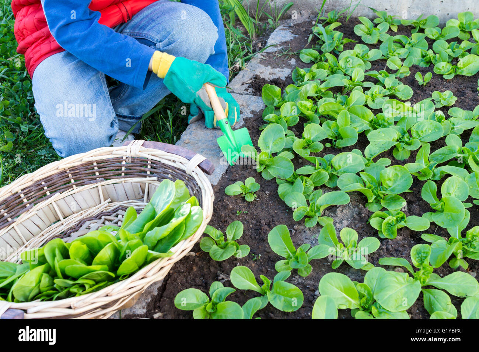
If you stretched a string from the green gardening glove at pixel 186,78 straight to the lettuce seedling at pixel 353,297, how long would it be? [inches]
Straight line: 22.5 inches.
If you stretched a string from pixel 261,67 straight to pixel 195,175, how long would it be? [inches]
Straight line: 24.0 inches.
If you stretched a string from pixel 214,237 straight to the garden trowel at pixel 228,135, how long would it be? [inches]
Straight line: 11.1 inches.
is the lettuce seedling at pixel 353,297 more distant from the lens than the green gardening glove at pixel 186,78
No
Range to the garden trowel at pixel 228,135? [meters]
1.181 meters from the camera.
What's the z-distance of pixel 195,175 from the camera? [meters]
Its depth is about 1.006 meters.
